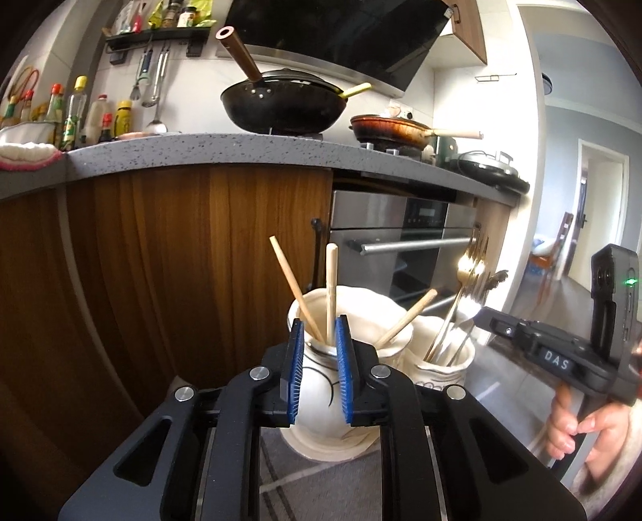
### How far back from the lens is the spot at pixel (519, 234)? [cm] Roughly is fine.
The depth is 89 centimeters.

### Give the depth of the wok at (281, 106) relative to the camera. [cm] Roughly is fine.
I'd say 49 centimeters.

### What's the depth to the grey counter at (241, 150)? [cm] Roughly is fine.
Depth: 31 centimeters.

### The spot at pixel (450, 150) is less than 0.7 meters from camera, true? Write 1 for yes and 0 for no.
0

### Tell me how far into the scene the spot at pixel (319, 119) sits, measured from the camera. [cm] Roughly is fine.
About 57 centimeters.

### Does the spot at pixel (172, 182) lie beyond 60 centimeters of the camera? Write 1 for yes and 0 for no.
0

